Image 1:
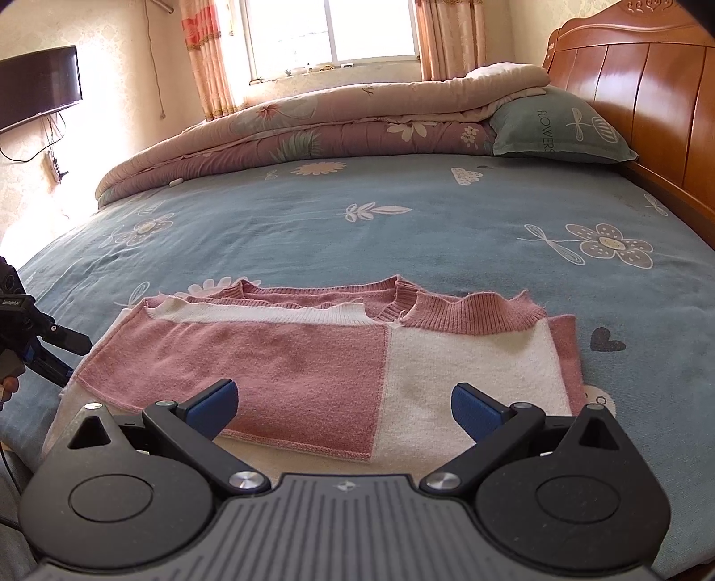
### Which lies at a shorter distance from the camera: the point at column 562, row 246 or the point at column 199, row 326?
the point at column 199, row 326

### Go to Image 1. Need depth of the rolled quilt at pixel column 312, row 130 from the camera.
90.3cm

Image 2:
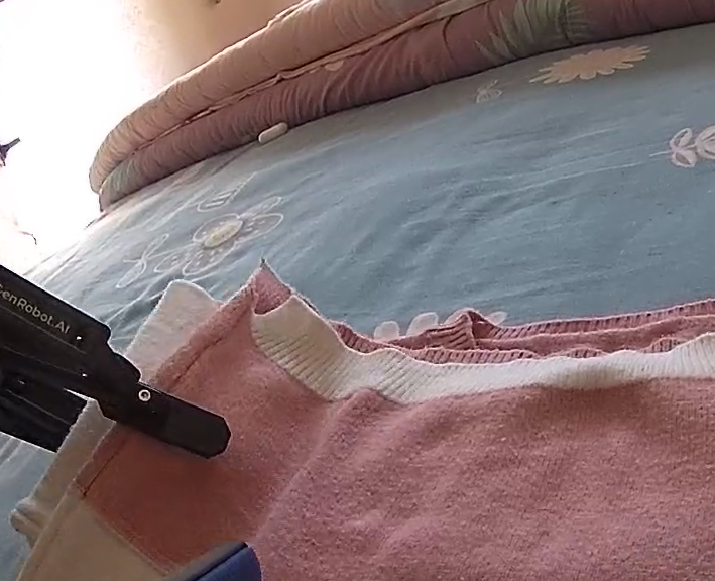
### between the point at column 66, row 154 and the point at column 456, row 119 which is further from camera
the point at column 66, row 154

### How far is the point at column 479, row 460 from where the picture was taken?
26.9cm

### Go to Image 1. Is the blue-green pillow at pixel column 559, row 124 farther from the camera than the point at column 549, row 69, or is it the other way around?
the point at column 549, row 69

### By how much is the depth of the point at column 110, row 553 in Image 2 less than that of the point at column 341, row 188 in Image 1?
37.9cm

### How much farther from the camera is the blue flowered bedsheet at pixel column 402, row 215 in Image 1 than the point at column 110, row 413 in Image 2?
23.0cm

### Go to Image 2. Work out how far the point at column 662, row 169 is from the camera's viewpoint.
49.7cm

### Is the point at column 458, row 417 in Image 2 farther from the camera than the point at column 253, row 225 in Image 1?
no

